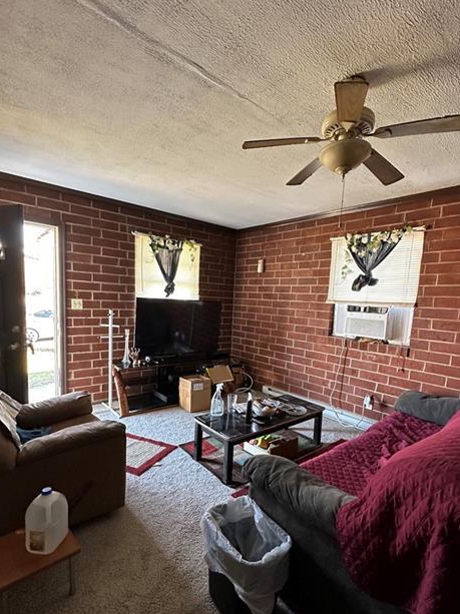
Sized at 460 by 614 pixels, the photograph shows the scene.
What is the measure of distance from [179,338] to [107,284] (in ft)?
3.47

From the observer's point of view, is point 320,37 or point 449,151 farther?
point 449,151

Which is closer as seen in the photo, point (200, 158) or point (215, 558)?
point (215, 558)

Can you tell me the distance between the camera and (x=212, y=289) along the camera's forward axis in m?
4.66

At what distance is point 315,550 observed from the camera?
1.12 meters

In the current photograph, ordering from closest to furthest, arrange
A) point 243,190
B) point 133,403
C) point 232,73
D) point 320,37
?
point 320,37 → point 232,73 → point 243,190 → point 133,403

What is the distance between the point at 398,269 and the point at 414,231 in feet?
1.20

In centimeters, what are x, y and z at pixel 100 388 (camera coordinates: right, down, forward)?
(-152, 98, 364)

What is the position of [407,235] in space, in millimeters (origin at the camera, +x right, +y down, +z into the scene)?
(1706, -661, 3079)

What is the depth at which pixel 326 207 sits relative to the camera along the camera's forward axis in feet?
11.8

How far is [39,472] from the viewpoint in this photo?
1.55 meters

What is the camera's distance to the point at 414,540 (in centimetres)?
81

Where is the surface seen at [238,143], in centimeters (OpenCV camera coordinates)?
(5, -106, 219)

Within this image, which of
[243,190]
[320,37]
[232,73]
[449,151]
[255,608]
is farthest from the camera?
[243,190]

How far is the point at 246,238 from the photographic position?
4.73 m

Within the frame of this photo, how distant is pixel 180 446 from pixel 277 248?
9.12ft

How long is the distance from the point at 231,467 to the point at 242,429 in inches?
10.9

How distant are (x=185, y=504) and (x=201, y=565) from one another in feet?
1.56

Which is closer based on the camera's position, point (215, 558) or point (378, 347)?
point (215, 558)

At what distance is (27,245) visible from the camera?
3.34 meters

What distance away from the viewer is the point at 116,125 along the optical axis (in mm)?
2026

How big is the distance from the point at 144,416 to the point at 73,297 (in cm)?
150

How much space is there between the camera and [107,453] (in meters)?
1.77
